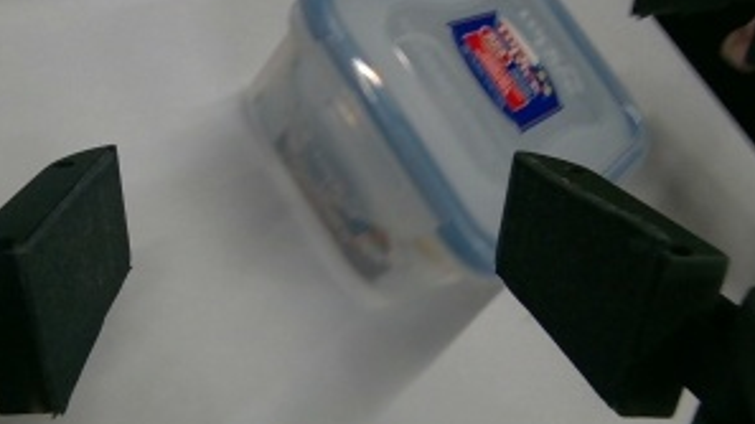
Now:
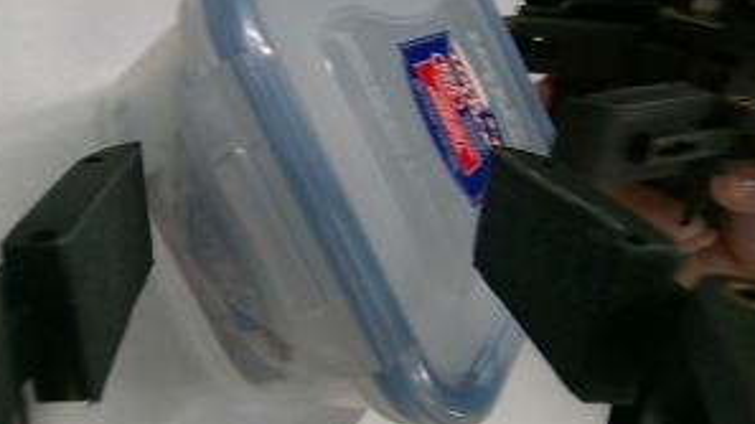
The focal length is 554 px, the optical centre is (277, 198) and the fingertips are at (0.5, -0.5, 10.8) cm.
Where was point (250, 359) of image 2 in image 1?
[362, 260]
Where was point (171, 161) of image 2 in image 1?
[293, 120]
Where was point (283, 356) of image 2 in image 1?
[384, 248]
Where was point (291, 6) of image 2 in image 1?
[360, 7]
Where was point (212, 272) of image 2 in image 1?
[329, 194]
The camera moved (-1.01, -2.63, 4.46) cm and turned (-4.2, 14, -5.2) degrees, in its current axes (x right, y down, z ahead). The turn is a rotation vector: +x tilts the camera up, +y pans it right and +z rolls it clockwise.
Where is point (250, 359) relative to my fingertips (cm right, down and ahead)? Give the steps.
Same point in image 1: (362, 260)
Lens distortion: small
With the camera's turn undone = (362, 260) rotated by (4.2, -14, 5.2) degrees = (222, 220)
Disparity in y = 220 - 359 = -139 px
Pixels from centre = 220 - 198 = 22 px
Depth = (focal length * move down - pixels from centre * move ahead) / disparity = (554 * (-2.63) - 22 * 4.46) / (-139) = (-1457.02 - 98.12) / (-139) = -1555.14 / (-139) = 11.2 cm
Right of the camera = (x - centre x) * depth / focal length = (250 - 277) * 11.2 / 554 = -0.5 cm
Down from the camera = (y - centre y) * depth / focal length = (359 - 198) * 11.2 / 554 = 3.3 cm
From the fingertips = (right, down, depth) - fingertips = (-0.5, 3.3, 11.2) - (0.5, -0.5, 10.8) = (-1.0, 3.8, 0.4) cm
Between the fingers? no
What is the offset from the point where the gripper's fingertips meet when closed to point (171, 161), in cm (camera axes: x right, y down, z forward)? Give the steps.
Same point in image 1: (293, 120)
Lens distortion: small
With the camera's turn undone = (293, 120) rotated by (4.2, -14, 5.2) degrees = (164, 71)
Disparity in y = 71 - 161 = -90 px
Pixels from centre = 71 - 198 = -127 px
Depth = (focal length * move down - pixels from centre * move ahead) / disparity = (554 * (-2.63) - (-127) * 4.46) / (-90) = (-1457.02 - (-566.42)) / (-90) = -890.6 / (-90) = 9.9 cm
Right of the camera = (x - centre x) * depth / focal length = (171 - 277) * 9.9 / 554 = -1.9 cm
Down from the camera = (y - centre y) * depth / focal length = (161 - 198) * 9.9 / 554 = -0.7 cm
From the fingertips = (right, down, depth) - fingertips = (-1.9, -0.7, 9.9) - (0.5, -0.5, 10.8) = (-2.4, -0.2, -0.9) cm
Between the fingers? maybe
